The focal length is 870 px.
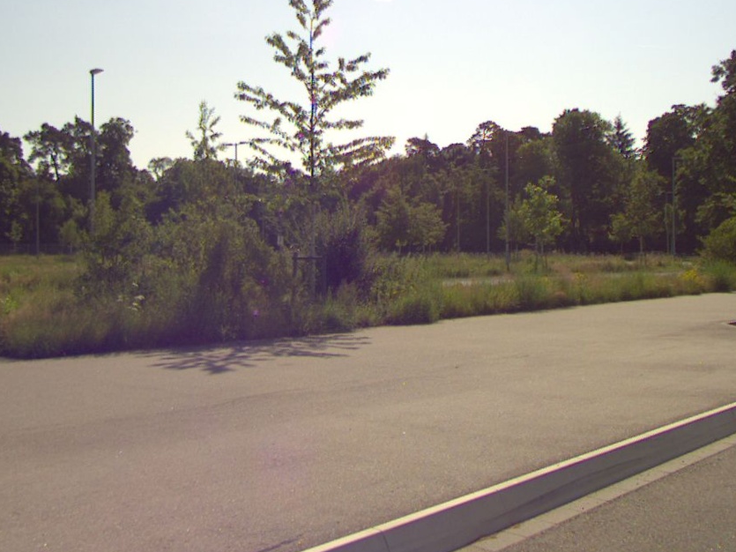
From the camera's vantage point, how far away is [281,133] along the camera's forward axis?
1643 centimetres

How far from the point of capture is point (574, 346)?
40.7 feet

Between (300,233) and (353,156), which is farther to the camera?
(300,233)

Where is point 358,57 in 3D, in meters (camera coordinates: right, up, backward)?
(-0.22, 4.12, -17.08)

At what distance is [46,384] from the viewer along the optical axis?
8.68 m

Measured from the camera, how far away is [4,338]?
11.7 meters

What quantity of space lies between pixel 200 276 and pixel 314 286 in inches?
176

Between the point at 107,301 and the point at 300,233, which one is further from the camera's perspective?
the point at 300,233

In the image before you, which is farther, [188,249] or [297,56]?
[297,56]

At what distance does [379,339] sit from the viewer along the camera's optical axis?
43.5 feet

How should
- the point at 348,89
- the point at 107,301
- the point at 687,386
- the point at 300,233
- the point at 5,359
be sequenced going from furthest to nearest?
the point at 300,233
the point at 348,89
the point at 107,301
the point at 5,359
the point at 687,386

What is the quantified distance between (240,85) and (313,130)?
76.4 inches

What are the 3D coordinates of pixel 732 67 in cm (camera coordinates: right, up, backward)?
(3055, 1709, -7755)

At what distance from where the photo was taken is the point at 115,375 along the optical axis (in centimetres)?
938

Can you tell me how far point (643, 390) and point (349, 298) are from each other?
801 centimetres

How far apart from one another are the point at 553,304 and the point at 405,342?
29.6 feet

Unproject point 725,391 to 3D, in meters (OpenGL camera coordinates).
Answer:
(3.13, -0.97, -8.22)

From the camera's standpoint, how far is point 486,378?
358 inches

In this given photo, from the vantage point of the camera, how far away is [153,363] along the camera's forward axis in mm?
10344

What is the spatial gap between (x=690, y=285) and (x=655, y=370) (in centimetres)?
1887

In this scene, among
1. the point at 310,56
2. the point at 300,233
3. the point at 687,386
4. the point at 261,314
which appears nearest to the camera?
the point at 687,386

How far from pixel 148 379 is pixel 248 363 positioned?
1703mm

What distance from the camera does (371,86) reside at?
53.2 feet
